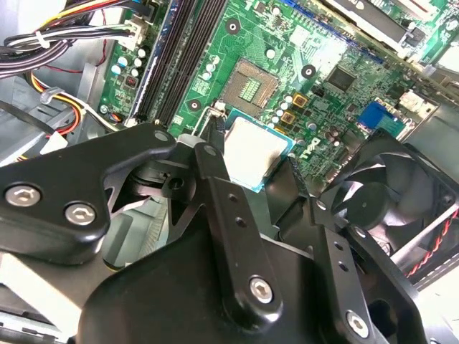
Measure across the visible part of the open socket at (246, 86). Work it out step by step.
Real size: about 3.9 cm
Opposite edges: (230, 78), (268, 98)
Apparent size = sqrt((268 - 230)^2 + (98 - 78)^2) = 43 px
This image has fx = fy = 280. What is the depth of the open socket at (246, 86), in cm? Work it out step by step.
Distance = focal length * real size / apparent size = 280 * 3.9 / 43 = 25.4 cm
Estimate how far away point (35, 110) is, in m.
0.24
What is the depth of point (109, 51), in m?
0.25
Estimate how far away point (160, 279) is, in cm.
6.1
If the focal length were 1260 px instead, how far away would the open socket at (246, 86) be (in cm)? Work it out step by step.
Distance = focal length * real size / apparent size = 1260 * 3.9 / 43 = 114.3 cm
